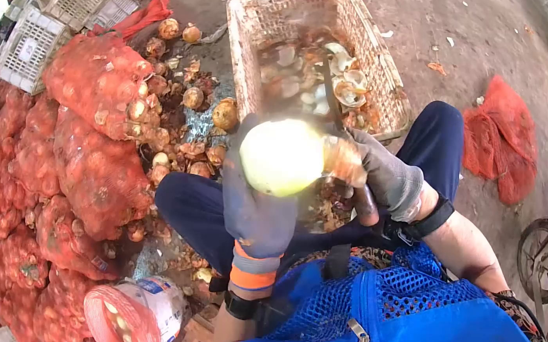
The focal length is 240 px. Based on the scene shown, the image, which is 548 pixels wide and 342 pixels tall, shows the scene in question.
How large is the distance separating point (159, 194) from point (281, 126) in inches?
12.08

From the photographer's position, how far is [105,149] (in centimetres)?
67.0

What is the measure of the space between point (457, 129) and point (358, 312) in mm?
342

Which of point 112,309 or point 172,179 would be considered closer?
point 172,179

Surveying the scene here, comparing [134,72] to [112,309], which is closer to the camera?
[112,309]

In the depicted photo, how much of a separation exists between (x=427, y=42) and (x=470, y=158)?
469mm

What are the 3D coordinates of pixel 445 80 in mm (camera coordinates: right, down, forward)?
(604, -327, 656)

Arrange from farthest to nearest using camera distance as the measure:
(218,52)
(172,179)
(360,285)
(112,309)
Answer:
(218,52)
(112,309)
(172,179)
(360,285)

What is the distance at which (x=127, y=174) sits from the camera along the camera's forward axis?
702 mm

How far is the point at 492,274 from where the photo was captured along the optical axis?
0.625 ft

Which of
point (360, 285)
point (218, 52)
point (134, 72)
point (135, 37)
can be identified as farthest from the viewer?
point (135, 37)

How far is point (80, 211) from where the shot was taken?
62.8cm

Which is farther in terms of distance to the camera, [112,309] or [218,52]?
[218,52]

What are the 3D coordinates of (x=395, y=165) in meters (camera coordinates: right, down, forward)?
(0.132, -0.006, 0.241)

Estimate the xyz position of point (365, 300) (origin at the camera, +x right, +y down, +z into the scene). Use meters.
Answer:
(0.082, 0.118, 0.184)

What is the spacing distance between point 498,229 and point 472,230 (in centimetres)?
63.3

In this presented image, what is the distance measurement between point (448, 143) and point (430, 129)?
0.135 ft

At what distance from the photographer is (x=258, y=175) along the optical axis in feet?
0.716

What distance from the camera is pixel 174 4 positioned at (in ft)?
3.006

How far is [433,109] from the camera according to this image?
34.8 cm

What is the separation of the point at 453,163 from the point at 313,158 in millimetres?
285

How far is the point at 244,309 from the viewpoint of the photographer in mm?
273

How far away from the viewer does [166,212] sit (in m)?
0.424
